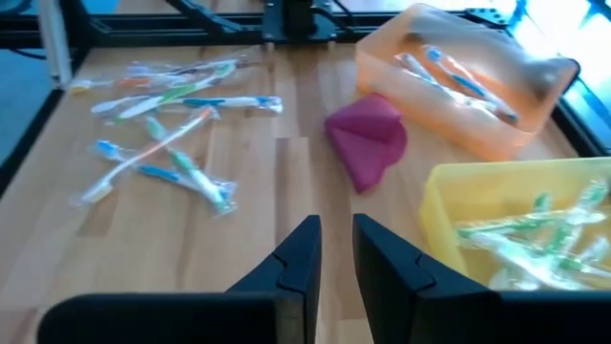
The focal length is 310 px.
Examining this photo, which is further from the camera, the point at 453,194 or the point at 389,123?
the point at 389,123

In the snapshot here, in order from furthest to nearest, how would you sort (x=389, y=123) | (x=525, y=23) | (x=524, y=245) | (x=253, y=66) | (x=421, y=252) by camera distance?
1. (x=525, y=23)
2. (x=253, y=66)
3. (x=389, y=123)
4. (x=524, y=245)
5. (x=421, y=252)

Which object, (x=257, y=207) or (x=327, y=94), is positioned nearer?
(x=257, y=207)

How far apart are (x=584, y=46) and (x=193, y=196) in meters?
2.86

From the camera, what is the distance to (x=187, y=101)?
0.44m

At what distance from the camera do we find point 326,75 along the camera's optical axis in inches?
19.57

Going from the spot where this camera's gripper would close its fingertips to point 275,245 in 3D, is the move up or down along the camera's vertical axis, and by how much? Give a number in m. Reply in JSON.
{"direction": "down", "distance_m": 0.060}

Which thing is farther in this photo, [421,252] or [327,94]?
[327,94]

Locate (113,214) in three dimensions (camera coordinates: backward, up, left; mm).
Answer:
(-345, -49, 224)

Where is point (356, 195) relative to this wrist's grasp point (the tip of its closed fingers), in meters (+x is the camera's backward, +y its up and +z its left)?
(-0.258, -0.010, -0.043)

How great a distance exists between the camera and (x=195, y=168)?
0.37 metres

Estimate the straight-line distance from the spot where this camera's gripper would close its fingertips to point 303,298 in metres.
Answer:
0.05

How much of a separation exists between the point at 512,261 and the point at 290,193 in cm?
23.5

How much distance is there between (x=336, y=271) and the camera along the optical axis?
314 millimetres

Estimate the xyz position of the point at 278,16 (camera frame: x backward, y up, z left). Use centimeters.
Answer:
(-55.4, 27.8, 6.0)

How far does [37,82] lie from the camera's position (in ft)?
1.55

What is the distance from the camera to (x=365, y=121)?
0.40 meters

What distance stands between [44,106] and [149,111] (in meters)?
0.16

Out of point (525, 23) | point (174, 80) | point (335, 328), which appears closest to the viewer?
point (335, 328)

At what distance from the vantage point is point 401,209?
1.173 ft

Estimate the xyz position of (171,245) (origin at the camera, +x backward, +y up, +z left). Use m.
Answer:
(-0.326, -0.079, 0.149)

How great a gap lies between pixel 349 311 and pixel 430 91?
0.966 feet

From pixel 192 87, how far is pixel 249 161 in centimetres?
16.1

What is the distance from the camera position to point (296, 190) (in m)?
0.37

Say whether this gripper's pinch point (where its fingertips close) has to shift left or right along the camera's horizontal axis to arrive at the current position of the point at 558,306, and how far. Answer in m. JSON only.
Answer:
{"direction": "right", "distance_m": 0.017}

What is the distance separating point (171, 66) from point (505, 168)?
49.0cm

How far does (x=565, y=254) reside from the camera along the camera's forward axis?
301mm
